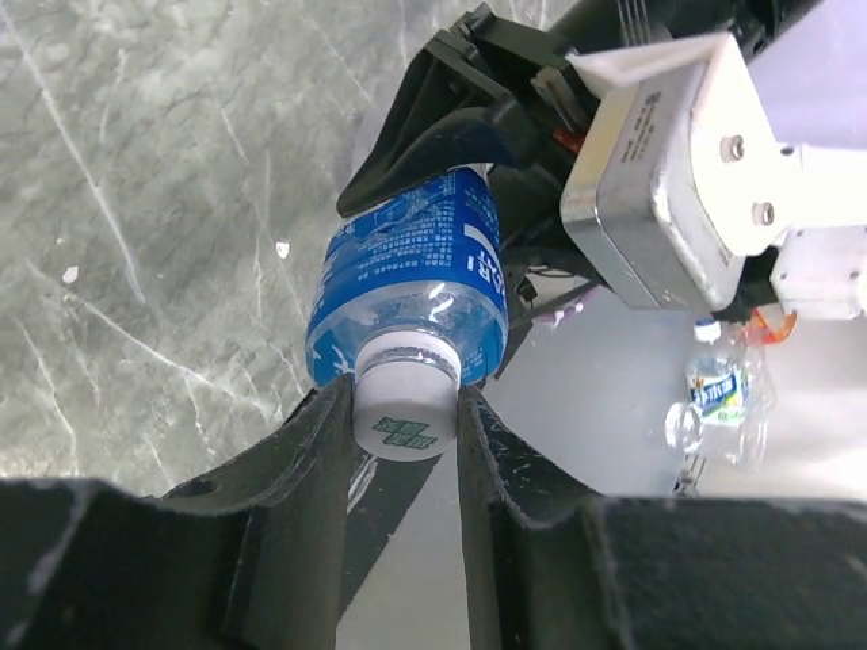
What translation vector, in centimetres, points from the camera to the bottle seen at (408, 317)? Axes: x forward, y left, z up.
15.2, 0.7, 0.3

